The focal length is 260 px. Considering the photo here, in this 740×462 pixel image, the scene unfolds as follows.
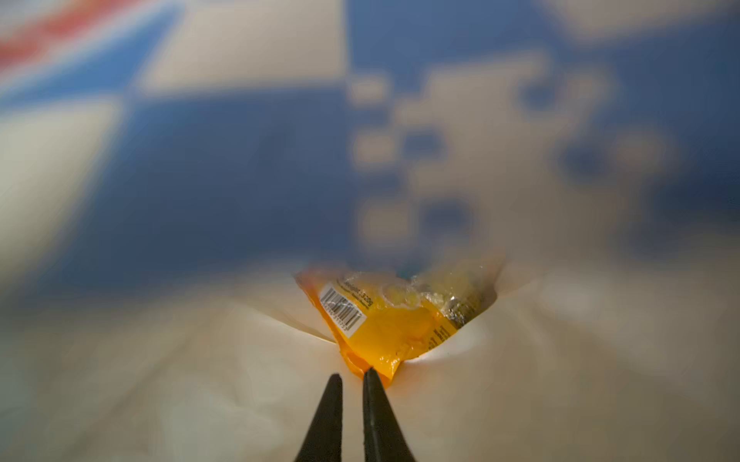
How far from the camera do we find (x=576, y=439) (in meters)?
0.180

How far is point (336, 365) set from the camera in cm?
24.7

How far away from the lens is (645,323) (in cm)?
19.8

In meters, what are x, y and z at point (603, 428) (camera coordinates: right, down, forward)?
(0.173, 0.126, 0.179)

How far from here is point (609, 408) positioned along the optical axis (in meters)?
0.183

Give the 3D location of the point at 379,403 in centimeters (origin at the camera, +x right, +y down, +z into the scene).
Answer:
(0.7, 4.6, 7.4)

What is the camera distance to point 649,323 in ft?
0.646

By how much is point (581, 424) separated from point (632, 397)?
0.040 m

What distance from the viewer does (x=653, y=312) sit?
0.654 feet

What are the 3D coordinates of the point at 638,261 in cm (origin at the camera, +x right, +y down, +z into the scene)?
(23.8, 2.2, 21.5)

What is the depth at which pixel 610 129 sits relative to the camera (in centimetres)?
27.2

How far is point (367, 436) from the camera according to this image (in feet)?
0.248

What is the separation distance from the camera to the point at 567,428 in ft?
0.603
